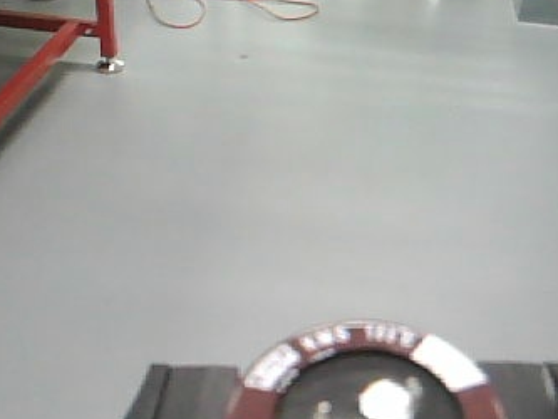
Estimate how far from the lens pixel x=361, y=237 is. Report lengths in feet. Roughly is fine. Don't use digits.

six feet

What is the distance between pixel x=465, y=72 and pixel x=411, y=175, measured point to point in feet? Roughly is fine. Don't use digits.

two feet

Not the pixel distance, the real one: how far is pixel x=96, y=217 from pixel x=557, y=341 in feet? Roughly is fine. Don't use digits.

three feet

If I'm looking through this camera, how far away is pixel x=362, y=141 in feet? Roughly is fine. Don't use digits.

seven feet

